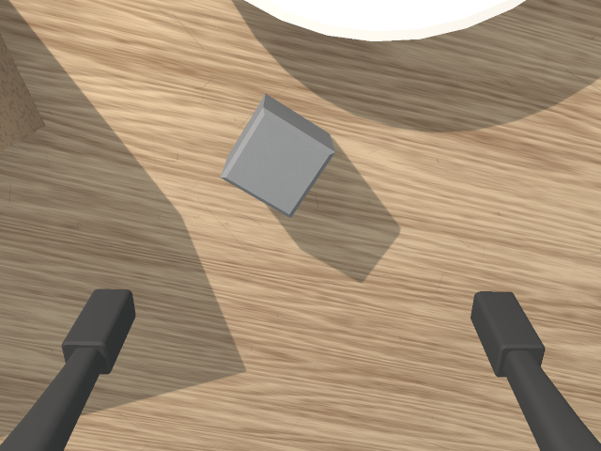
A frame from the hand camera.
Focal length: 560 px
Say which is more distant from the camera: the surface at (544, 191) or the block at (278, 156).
The surface at (544, 191).

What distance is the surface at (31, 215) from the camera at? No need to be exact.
About 0.22 m.

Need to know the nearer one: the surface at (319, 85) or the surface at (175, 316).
The surface at (319, 85).

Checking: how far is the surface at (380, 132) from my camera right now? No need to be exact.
About 0.21 m.

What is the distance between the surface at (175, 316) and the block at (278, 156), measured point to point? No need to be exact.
About 0.09 m.

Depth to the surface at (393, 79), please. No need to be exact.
About 0.20 m.

